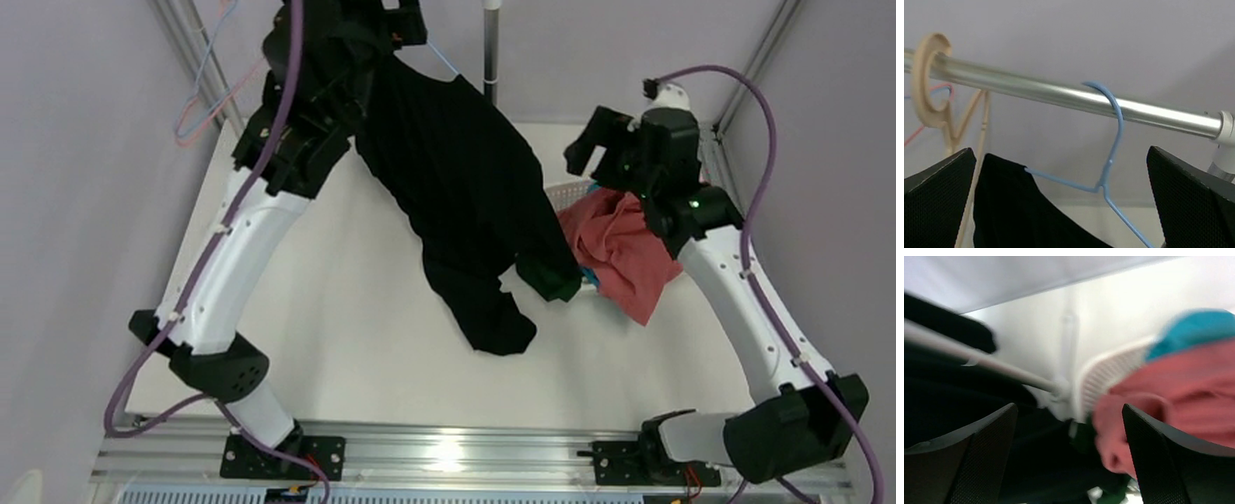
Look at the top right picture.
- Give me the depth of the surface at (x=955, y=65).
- 22.7 centimeters.
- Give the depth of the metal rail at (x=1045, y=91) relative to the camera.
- 21.8 centimeters.
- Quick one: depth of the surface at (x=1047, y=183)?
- 74.7 centimeters.
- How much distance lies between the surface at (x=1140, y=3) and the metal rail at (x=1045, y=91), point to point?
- 32.7 centimeters.
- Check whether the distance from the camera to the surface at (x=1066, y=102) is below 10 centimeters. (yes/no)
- No.
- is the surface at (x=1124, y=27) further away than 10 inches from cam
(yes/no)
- Yes.
